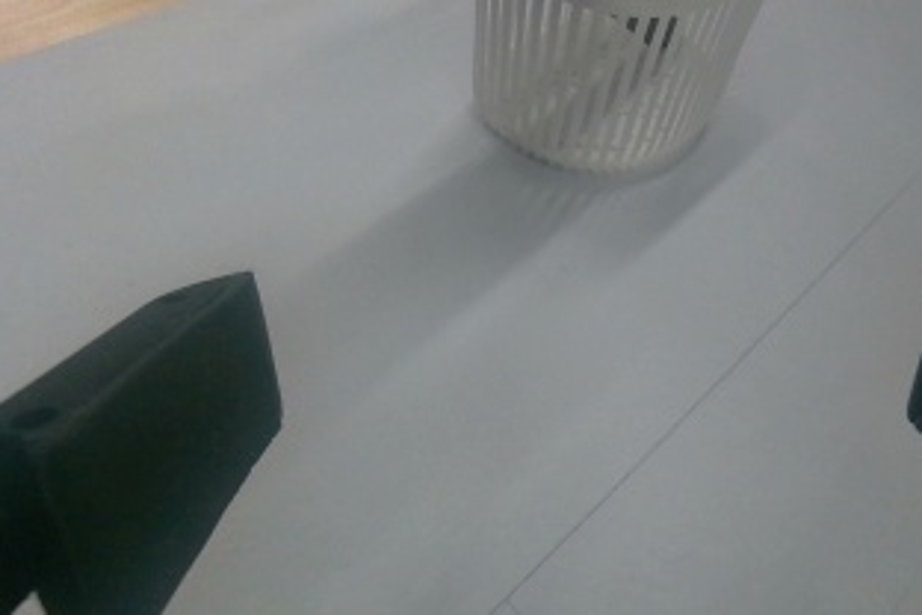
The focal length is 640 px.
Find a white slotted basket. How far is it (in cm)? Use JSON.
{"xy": [601, 72], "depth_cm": 23.1}
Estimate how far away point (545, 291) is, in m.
0.251
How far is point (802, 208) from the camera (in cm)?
29.7
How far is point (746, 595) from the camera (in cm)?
20.5
